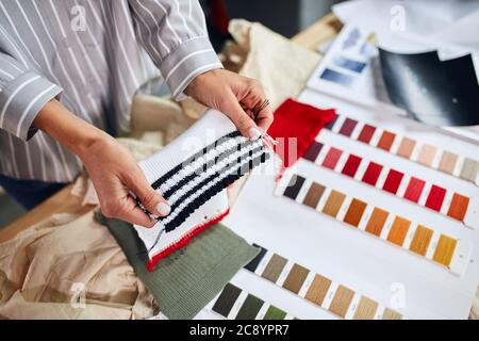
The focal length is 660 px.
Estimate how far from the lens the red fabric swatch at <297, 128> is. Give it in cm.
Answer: 90.0 cm
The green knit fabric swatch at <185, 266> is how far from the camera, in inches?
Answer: 30.6 in
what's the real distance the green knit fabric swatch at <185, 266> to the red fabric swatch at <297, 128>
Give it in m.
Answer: 0.253 m
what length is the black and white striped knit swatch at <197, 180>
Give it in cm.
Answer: 18.7 cm
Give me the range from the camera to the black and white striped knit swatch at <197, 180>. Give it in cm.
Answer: 74.5 cm
